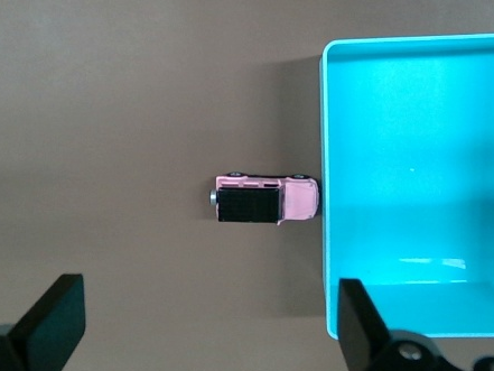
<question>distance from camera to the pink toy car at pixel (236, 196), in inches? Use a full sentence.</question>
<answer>In camera coordinates, the pink toy car at pixel (236, 196) has a depth of 19.9 inches.</answer>
